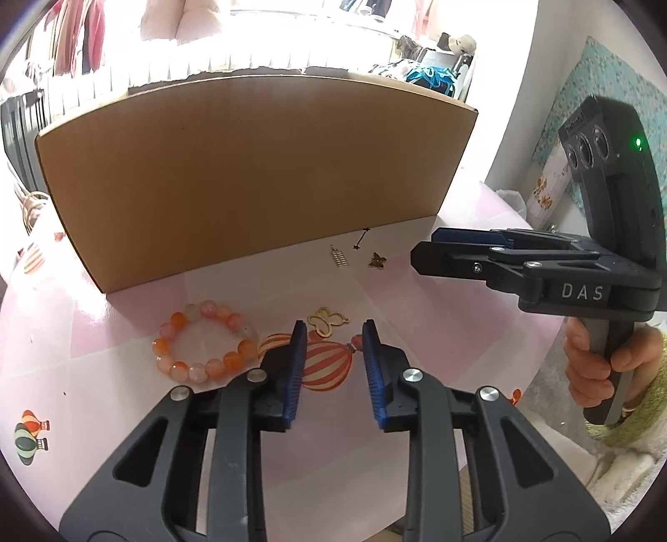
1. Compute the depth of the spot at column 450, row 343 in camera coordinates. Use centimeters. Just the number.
13.8
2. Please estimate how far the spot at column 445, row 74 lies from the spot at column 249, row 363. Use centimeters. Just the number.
170.0
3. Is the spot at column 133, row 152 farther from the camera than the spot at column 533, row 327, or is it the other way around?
spot at column 533, row 327
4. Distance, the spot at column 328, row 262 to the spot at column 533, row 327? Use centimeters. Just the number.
16.9
